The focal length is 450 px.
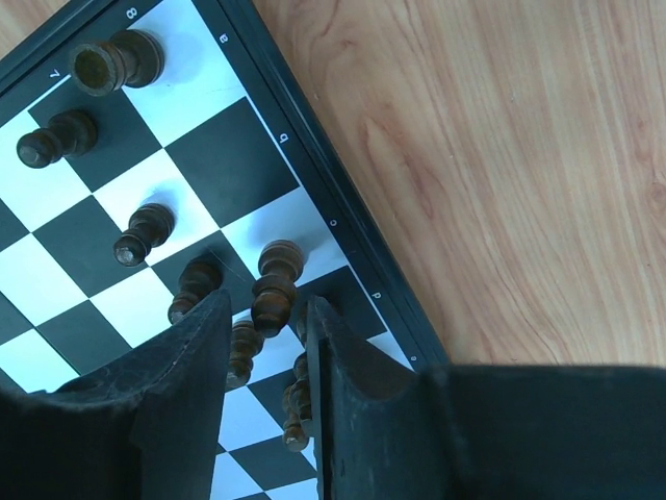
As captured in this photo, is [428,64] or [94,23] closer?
[94,23]

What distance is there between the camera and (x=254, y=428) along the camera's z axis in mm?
217

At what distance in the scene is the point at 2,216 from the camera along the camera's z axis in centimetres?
16.4

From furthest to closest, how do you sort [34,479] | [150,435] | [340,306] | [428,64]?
[340,306], [428,64], [150,435], [34,479]

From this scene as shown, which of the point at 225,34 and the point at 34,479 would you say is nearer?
the point at 34,479

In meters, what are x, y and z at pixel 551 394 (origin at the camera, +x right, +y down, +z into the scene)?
(0.016, 0.011, 0.035)

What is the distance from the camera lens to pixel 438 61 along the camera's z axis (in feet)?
0.51

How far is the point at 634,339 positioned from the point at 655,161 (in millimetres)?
82

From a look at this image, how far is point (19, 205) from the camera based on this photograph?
6.36 inches

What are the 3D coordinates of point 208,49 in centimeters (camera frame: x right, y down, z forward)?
(-3.9, -6.3, 13.5)

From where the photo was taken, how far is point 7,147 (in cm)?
15.1

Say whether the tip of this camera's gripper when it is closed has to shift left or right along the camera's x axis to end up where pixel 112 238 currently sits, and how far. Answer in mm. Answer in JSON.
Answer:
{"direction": "left", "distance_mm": 65}

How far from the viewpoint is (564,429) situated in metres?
0.03

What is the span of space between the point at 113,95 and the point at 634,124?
0.588 ft

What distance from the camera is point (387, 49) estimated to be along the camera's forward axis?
15.4 centimetres

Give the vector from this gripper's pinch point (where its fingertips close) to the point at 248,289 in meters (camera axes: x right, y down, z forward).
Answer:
(-0.012, -0.001, 0.029)

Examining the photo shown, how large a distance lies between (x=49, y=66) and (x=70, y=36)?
1.4 centimetres

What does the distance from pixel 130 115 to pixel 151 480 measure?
0.12 metres

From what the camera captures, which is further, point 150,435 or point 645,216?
point 645,216

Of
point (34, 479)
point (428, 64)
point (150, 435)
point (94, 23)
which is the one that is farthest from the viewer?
point (428, 64)

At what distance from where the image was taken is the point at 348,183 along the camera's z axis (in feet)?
0.51

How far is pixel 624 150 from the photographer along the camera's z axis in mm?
170

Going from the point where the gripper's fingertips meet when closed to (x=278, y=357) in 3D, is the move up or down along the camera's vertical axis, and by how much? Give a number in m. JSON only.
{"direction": "down", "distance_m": 0.030}

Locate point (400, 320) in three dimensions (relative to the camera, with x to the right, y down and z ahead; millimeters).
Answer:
(26, 28, 183)

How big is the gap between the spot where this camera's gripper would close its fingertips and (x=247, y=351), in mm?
36

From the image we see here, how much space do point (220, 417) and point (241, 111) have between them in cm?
9.6

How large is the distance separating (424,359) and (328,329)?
3.94 inches
